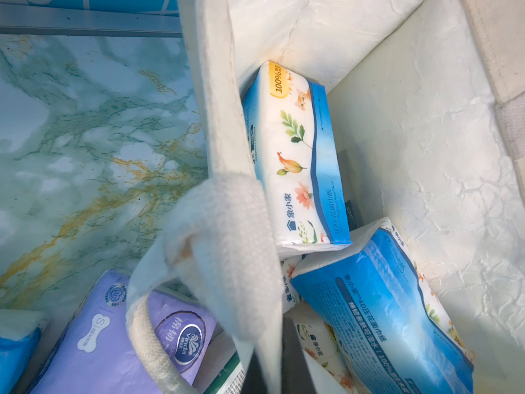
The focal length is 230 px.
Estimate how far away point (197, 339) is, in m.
0.186
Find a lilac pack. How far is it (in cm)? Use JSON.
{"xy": [92, 382], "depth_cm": 15.4}
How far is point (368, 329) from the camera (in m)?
0.196
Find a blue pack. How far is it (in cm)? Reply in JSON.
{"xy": [407, 356], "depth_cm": 18.4}
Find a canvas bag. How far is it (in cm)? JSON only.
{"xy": [451, 105], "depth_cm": 16.5}
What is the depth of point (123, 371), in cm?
16.1
